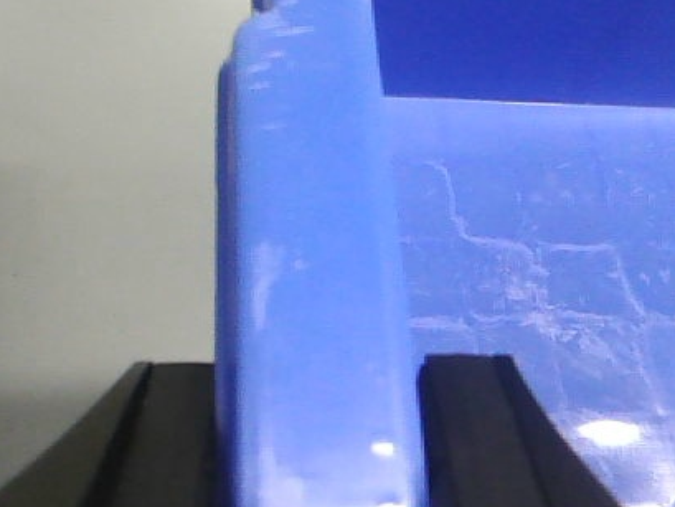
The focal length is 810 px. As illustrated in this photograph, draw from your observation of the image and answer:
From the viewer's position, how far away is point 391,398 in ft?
0.289

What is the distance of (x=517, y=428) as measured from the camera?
95mm

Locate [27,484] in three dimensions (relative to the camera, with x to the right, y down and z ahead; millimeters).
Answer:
(-31, 23, 84)

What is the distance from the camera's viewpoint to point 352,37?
10.9cm

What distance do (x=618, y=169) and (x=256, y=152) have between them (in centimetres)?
26.0

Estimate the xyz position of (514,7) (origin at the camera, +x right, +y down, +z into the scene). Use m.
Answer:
(0.059, -0.083, 0.272)

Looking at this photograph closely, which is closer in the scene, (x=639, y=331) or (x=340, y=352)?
(x=340, y=352)

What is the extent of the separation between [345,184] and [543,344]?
21.5 centimetres

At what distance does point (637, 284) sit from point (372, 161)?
23.9 centimetres

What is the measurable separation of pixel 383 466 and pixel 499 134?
25.5 centimetres

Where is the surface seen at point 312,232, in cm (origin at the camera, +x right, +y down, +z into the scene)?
(-0.3, -0.2, 9.5)

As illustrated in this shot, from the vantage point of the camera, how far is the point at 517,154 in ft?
1.056

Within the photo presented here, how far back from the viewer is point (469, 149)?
0.320 m

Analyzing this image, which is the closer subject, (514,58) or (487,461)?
(487,461)

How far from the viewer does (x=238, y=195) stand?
0.098m

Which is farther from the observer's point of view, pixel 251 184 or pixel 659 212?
pixel 659 212

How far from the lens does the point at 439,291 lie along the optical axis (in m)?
0.297

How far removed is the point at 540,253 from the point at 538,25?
83 millimetres

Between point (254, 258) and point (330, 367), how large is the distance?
1.5 centimetres

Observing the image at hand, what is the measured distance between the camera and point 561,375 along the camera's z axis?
0.296m

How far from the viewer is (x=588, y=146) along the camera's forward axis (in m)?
0.330
